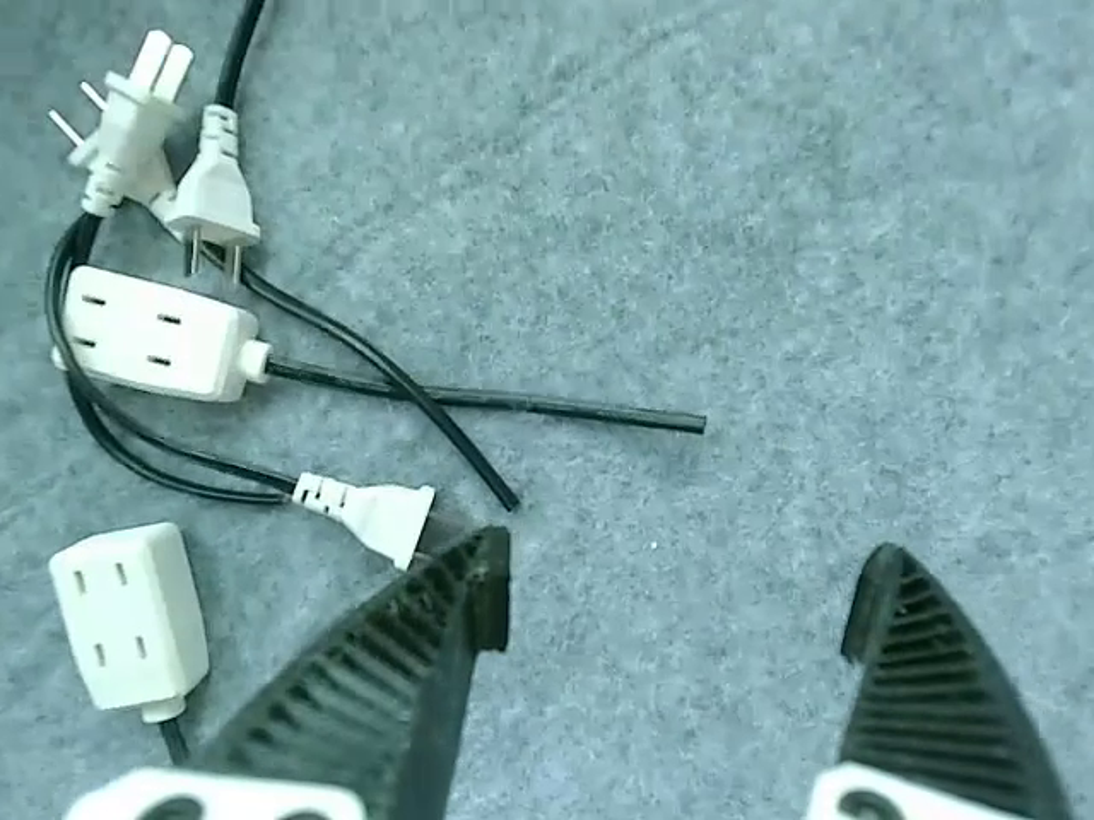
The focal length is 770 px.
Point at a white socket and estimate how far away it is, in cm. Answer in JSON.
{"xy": [159, 333], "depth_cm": 21.5}
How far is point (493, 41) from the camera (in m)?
0.23
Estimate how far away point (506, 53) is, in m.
0.23
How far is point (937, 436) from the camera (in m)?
0.22
